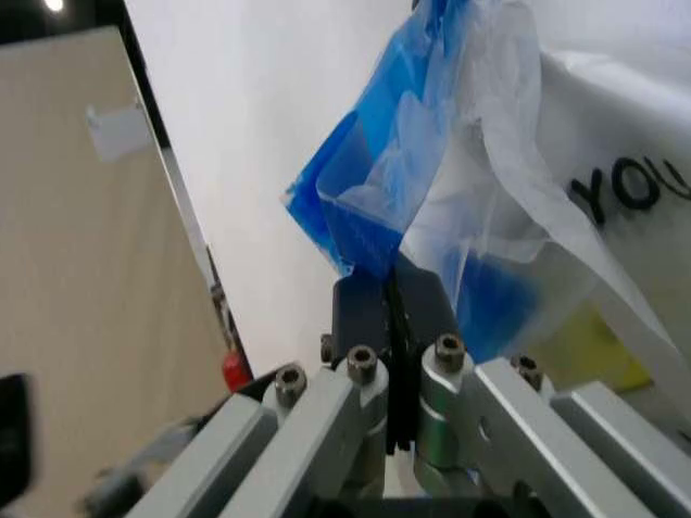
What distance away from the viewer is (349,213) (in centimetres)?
12.1

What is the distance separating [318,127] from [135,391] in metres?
1.907

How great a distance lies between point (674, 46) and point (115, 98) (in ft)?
8.064

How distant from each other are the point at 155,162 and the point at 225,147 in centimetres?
167.1

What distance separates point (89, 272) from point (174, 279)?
41.4 centimetres

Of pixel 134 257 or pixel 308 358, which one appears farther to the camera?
pixel 134 257

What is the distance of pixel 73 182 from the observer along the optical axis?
1.856m

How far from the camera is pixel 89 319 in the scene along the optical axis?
1.813 meters

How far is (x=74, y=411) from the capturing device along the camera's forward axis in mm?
1733

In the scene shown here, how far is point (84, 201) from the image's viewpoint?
6.139 feet

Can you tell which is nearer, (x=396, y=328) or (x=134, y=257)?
(x=396, y=328)

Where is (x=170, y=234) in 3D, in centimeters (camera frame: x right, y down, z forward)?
(-104.2, -11.0, 207.8)

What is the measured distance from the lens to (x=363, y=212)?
0.398ft

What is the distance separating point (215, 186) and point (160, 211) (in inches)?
59.58

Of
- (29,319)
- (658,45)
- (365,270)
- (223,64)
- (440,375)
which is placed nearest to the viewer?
(440,375)

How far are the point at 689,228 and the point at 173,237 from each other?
7.367ft

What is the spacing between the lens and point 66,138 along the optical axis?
73.61 inches

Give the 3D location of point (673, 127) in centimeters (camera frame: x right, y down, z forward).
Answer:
(18.1, -5.4, 19.6)

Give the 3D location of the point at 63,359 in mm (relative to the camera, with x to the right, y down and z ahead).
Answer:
(-1416, 380, 1736)

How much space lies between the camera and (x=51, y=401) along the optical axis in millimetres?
1692

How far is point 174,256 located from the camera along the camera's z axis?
81.70 inches

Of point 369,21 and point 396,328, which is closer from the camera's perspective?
point 396,328

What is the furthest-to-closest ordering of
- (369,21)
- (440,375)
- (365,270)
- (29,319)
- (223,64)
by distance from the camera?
(29,319)
(223,64)
(369,21)
(365,270)
(440,375)
